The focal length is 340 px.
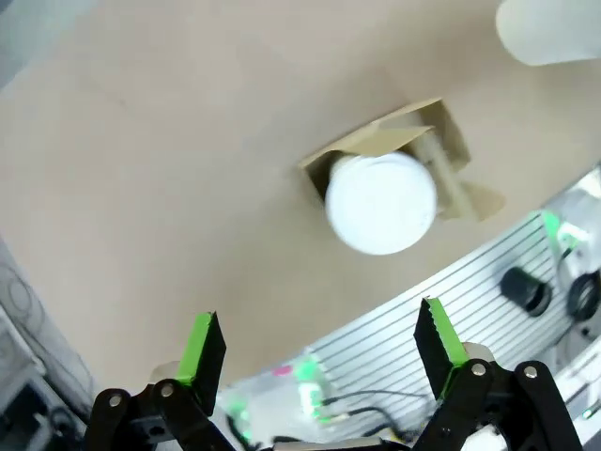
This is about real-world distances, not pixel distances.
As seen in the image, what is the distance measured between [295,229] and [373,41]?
0.275 metres

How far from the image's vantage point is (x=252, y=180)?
1.422ft

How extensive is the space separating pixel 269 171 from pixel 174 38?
22.5 centimetres

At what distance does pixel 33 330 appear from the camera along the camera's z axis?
1404 millimetres

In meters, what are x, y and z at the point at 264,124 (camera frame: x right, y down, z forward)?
(-0.046, -0.135, 0.417)

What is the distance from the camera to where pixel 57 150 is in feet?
1.320

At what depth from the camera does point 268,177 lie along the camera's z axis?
17.06 inches

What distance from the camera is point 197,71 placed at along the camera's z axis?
1.297ft

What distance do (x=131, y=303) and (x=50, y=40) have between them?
0.434 meters

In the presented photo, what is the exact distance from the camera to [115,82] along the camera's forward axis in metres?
0.388

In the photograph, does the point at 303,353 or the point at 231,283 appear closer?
the point at 231,283

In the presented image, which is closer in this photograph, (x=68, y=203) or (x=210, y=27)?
(x=210, y=27)

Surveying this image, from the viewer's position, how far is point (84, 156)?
408mm

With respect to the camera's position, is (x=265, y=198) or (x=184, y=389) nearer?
(x=184, y=389)

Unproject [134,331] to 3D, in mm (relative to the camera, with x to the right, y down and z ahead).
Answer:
(-258, 157, 474)

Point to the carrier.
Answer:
(376, 142)

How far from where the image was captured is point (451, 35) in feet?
1.305

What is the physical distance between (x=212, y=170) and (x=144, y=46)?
202 millimetres
